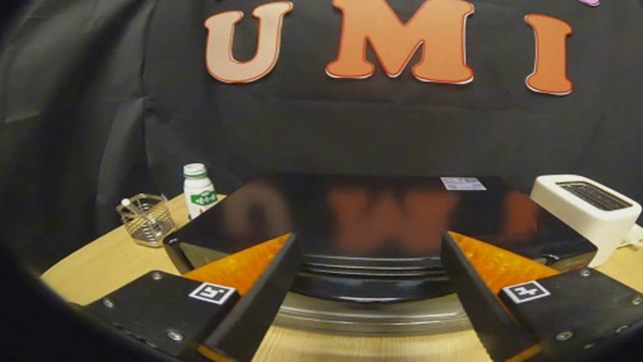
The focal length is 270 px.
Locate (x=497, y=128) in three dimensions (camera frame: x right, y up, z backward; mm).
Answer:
(429, 138, -564)

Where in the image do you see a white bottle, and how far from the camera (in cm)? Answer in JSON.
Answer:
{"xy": [196, 190], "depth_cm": 39.1}

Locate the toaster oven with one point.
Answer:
(373,222)

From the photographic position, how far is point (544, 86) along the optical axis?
1.597 feet

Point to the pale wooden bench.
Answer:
(366, 360)

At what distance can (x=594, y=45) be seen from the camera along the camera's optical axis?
0.383 m

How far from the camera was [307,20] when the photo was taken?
1.920ft

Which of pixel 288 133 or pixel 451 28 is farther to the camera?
pixel 288 133

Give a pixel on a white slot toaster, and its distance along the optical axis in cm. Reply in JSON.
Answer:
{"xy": [589, 209], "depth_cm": 25.3}

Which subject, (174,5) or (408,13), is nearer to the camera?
(408,13)

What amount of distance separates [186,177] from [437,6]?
2.242ft

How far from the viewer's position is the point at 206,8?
63.8cm

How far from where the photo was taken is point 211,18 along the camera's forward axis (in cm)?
64.2

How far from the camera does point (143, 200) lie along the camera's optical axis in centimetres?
45.6

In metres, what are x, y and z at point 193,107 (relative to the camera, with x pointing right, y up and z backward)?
(-0.403, 0.238, -0.750)

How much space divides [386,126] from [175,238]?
555 millimetres

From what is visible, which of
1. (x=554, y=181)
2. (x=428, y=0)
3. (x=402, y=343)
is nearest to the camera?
(x=402, y=343)

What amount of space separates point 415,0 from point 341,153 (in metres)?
0.487

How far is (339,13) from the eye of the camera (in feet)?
1.834

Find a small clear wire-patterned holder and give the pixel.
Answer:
[146, 218]

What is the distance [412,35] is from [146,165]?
0.958m

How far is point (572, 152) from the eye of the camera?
521 millimetres
